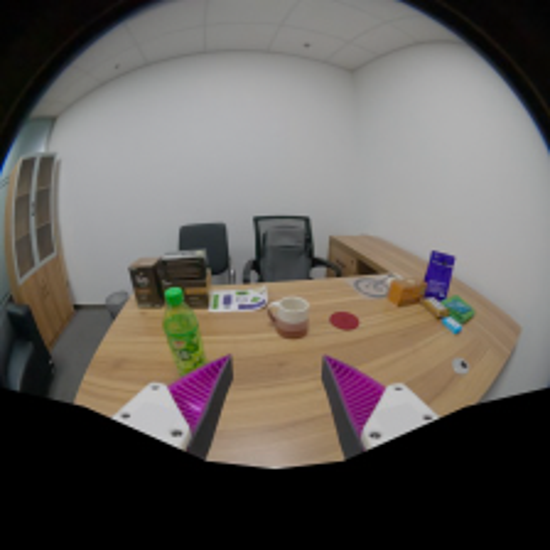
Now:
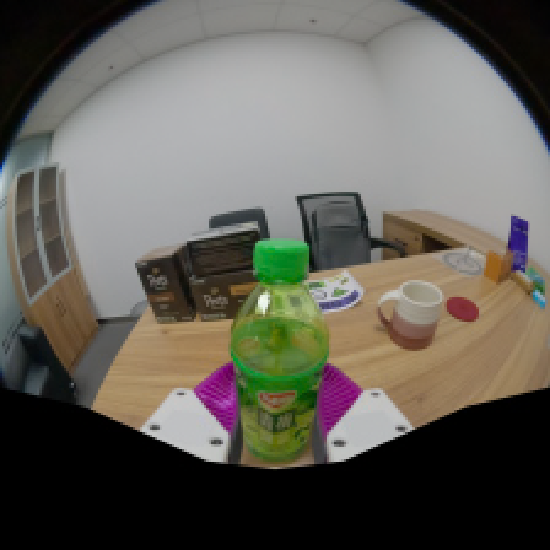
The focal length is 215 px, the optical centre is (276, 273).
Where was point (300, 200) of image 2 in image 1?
[257, 220]
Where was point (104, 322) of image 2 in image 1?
[79, 308]
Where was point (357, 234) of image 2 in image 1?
[300, 254]
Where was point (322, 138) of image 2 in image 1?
[287, 164]
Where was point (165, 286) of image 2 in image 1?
[147, 284]
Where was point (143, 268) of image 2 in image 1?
[133, 271]
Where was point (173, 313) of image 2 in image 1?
[149, 302]
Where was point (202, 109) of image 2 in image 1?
[187, 125]
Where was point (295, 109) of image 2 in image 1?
[268, 135]
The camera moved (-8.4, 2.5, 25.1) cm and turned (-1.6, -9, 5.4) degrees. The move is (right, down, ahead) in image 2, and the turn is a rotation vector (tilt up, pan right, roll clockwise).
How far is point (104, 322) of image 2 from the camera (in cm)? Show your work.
In image 1: (79, 308)
Lens distortion: too large to triangulate
Estimated depth ≈ 167.6 cm
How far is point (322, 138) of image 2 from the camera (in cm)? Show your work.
In image 1: (287, 164)
Lens distortion: too large to triangulate
Estimated depth ≈ 135.4 cm
